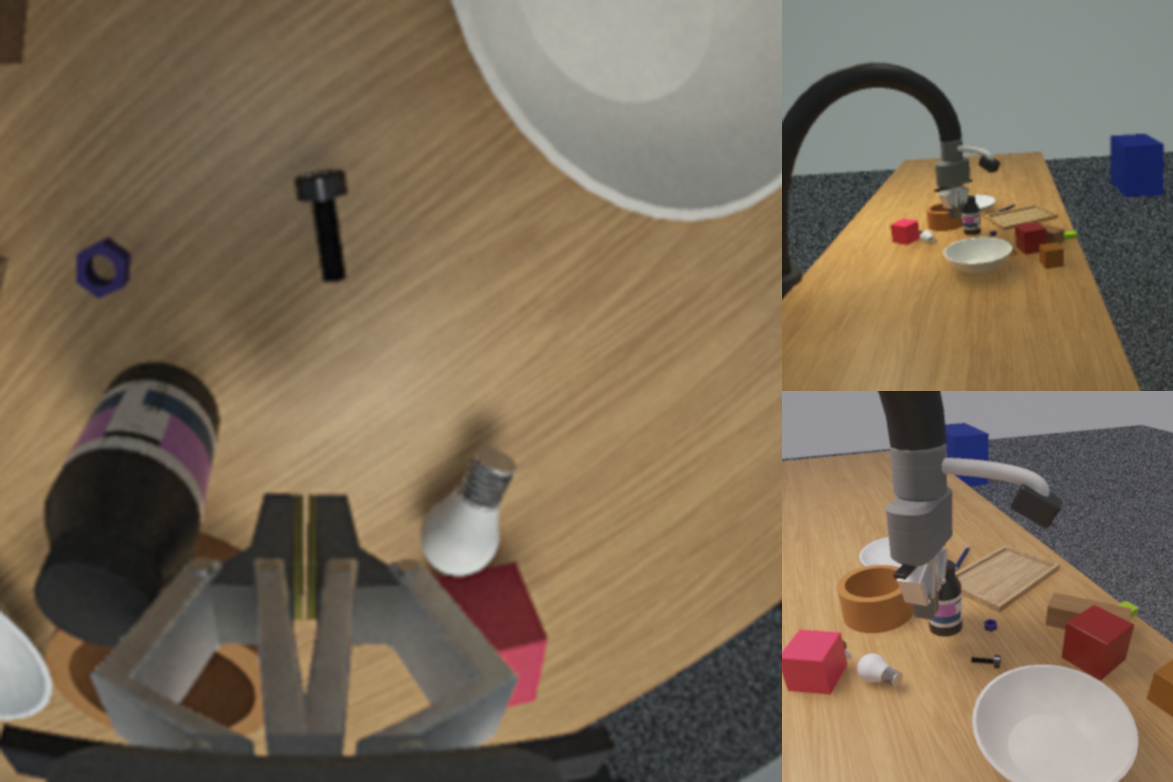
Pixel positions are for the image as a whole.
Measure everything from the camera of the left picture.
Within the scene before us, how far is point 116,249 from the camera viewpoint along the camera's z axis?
0.164m

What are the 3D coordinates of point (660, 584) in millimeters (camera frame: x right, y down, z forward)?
(147, 104, 287)

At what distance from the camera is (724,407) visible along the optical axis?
0.237 m

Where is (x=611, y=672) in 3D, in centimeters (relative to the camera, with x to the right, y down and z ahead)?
(14.0, 17.3, 32.2)

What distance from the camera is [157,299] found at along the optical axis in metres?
0.179

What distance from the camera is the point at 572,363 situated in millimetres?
214

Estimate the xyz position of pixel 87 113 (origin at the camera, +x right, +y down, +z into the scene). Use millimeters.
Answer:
(-90, -84, 148)

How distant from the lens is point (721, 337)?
22.0cm

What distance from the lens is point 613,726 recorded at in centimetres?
197.3

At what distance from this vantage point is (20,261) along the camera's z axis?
6.46 inches

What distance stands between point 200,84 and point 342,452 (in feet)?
0.444

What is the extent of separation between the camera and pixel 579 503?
24.7 centimetres

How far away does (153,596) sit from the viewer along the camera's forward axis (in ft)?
0.404
